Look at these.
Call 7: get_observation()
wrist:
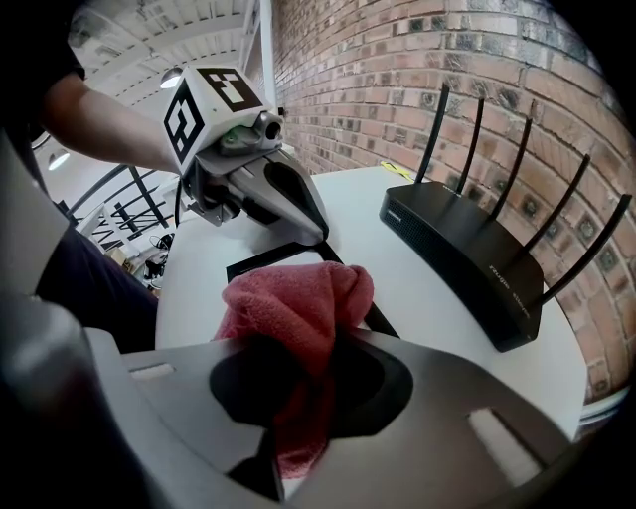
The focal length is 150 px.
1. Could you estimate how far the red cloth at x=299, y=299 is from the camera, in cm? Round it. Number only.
9
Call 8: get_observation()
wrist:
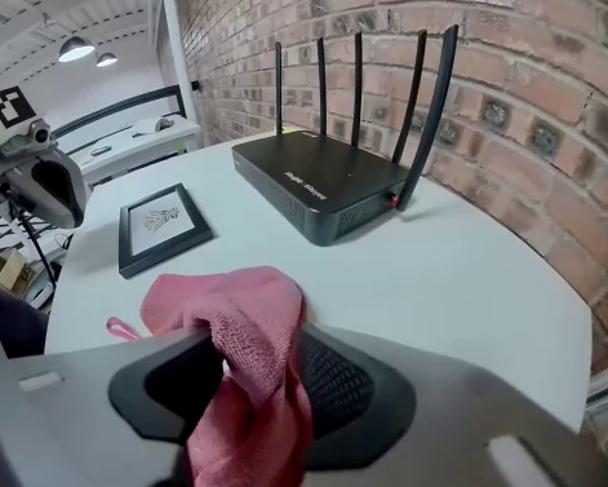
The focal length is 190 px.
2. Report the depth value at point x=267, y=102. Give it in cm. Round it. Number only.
62
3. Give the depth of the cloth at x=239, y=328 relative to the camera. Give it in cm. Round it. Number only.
10
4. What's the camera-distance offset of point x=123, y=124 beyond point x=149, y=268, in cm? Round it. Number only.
236
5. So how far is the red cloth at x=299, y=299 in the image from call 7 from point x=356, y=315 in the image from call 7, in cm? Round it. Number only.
4
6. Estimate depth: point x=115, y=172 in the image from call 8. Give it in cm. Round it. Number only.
51
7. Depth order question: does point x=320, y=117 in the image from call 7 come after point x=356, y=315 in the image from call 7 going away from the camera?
yep
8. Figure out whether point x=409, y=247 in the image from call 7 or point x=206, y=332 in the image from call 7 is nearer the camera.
point x=206, y=332 in the image from call 7
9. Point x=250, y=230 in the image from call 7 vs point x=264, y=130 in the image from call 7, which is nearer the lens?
point x=264, y=130 in the image from call 7
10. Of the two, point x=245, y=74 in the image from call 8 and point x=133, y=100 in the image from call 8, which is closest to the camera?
point x=245, y=74 in the image from call 8
